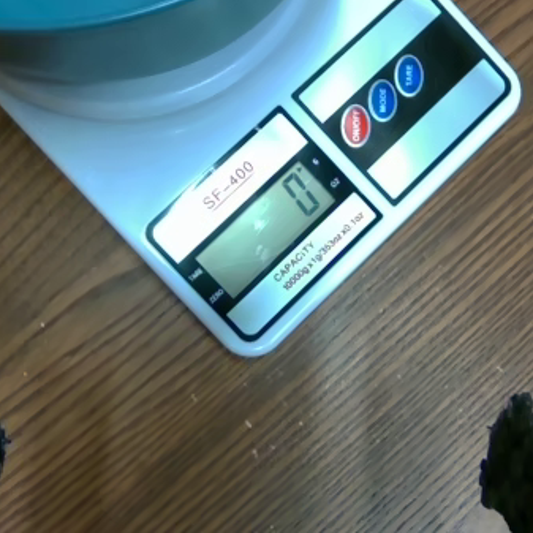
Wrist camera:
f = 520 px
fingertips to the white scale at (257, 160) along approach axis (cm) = 10.8
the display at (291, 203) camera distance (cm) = 18.4
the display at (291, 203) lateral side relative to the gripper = right
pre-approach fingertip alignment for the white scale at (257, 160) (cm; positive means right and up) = 0.2, 2.0
